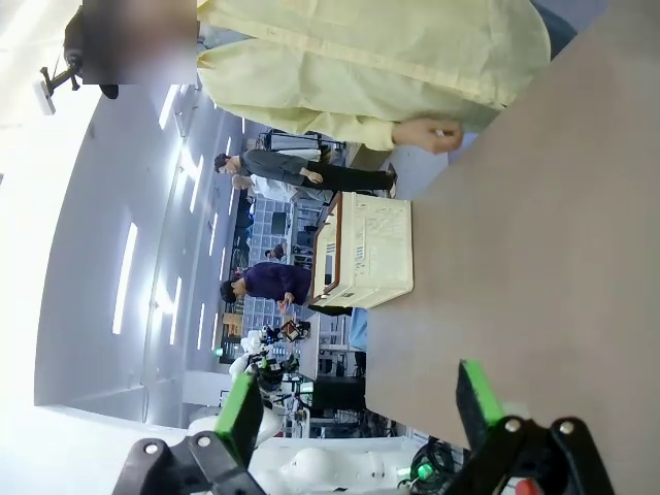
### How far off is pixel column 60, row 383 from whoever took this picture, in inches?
Roughly 73.5in.

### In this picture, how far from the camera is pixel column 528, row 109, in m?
Roughly 0.517m.

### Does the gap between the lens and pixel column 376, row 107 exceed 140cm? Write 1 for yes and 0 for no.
0

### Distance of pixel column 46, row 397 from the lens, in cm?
Roughly 169.1cm.

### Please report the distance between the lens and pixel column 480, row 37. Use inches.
Roughly 19.7in.

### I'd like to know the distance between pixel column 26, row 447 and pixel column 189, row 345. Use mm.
Roughly 3670mm.

